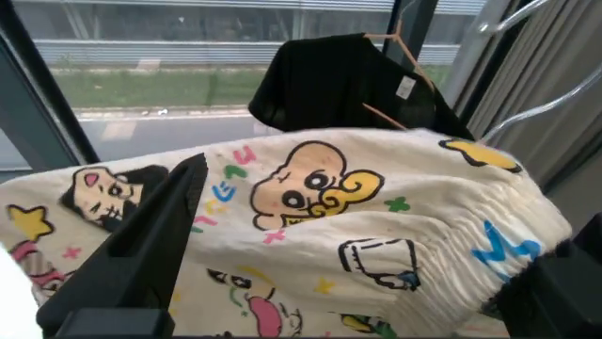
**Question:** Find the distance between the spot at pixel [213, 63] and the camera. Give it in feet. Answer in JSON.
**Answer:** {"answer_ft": 4.5}

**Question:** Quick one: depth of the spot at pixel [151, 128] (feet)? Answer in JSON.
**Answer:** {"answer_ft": 5.1}

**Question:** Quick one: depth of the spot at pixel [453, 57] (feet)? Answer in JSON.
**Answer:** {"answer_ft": 4.0}

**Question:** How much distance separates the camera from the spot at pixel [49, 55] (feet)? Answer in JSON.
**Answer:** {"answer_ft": 4.1}

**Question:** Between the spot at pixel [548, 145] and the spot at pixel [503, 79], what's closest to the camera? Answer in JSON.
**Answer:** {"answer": "spot at pixel [503, 79]"}

